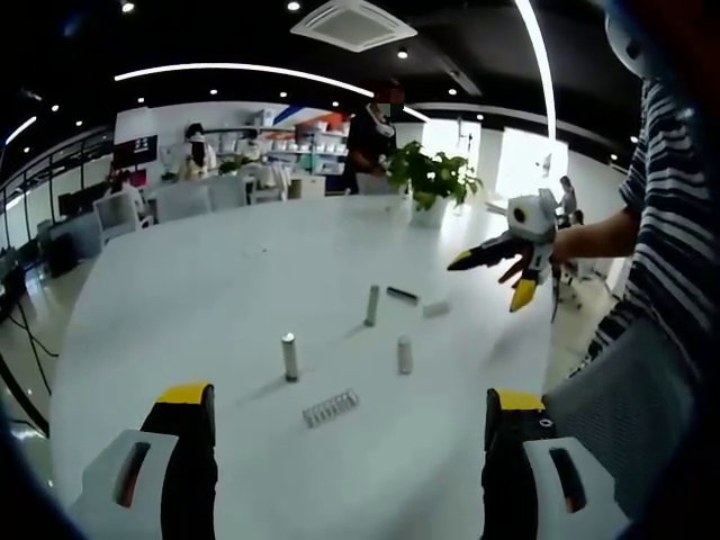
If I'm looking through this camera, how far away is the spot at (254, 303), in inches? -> It's about 13.5 in away.
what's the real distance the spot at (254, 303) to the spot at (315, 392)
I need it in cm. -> Around 18.6 cm, point to point.
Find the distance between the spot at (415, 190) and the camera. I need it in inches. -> Looks like 33.2 in.
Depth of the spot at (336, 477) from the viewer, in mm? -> Maybe 140 mm.
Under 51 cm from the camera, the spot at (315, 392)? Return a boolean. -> True
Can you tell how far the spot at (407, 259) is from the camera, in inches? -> That's 21.7 in.
